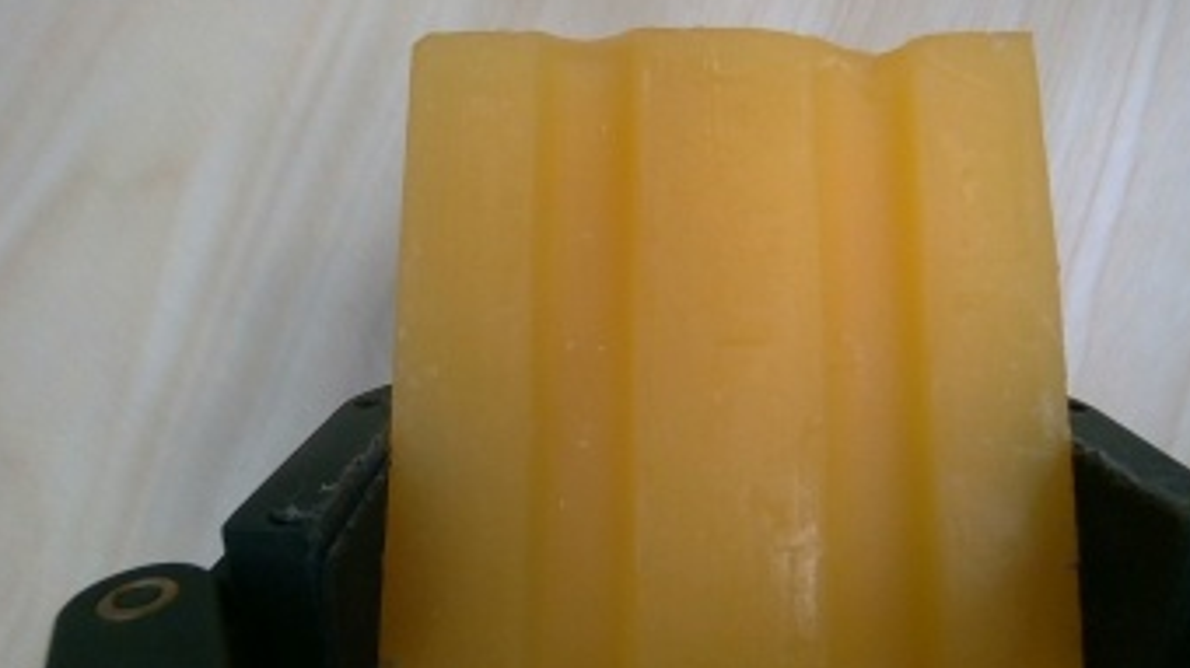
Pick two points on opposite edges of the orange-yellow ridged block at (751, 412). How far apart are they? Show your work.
Real size: about 6.7 cm
Edges: (397, 412), (1065, 412)
Size in pixels = 1065 - 397 = 668 px
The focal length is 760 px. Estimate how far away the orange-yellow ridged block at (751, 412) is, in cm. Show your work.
Distance = focal length * real size / size in pixels = 760 * 6.7 / 668 = 7.6 cm
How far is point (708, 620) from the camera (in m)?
0.072
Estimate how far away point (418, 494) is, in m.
0.075
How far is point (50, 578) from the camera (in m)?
0.129
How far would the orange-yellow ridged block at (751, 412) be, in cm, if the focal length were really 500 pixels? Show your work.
Distance = focal length * real size / size in pixels = 500 * 6.7 / 668 = 5.0 cm
